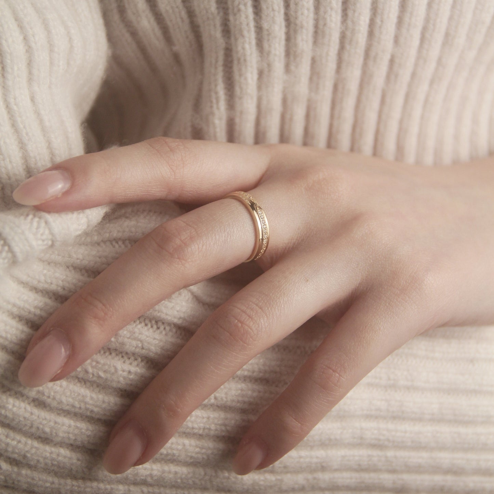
the ring at pixel (x=257, y=222) longest dimension	1.8 cm
viewer distance to the ring at pixel (x=257, y=222)	17.0 cm
